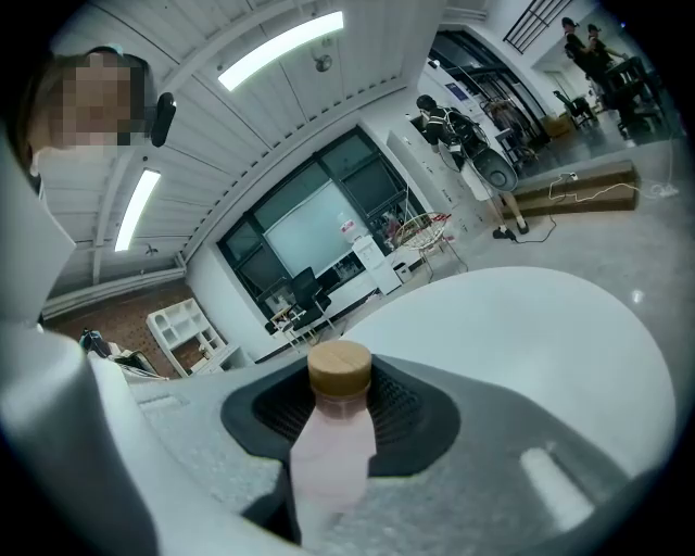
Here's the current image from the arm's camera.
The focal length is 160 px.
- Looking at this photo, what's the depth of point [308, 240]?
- roughly 2.80m
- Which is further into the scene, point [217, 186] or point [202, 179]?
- point [217, 186]
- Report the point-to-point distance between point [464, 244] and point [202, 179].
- roughly 3.68m
